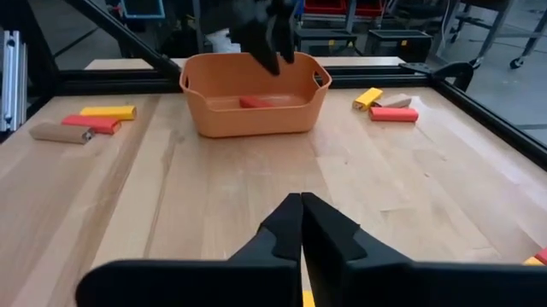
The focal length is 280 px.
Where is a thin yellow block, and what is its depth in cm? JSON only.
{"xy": [371, 95], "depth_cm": 48.7}
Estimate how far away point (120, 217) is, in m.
0.280
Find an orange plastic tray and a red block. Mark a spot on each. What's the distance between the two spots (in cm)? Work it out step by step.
Orange plastic tray: pixel (223, 77), depth ≈ 46.0 cm
Red block: pixel (382, 114), depth ≈ 44.3 cm
Difference in the image plane ≈ 26.6 cm
Depth difference = 46.0 - 44.3 = 1.7 cm
Total distance = √(difference in the image plane² + depth difference²) = √(26.6² + 1.7²) = 26.7 cm
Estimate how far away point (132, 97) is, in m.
0.486
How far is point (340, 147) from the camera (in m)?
0.387
